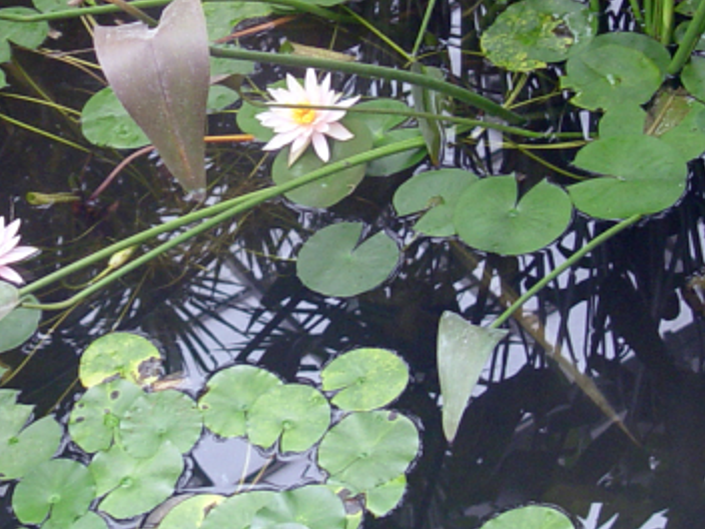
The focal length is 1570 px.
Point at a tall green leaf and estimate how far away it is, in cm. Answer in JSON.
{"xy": [165, 83], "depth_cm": 139.8}
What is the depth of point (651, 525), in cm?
156.2
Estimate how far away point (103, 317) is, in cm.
185.1
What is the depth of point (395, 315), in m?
1.79
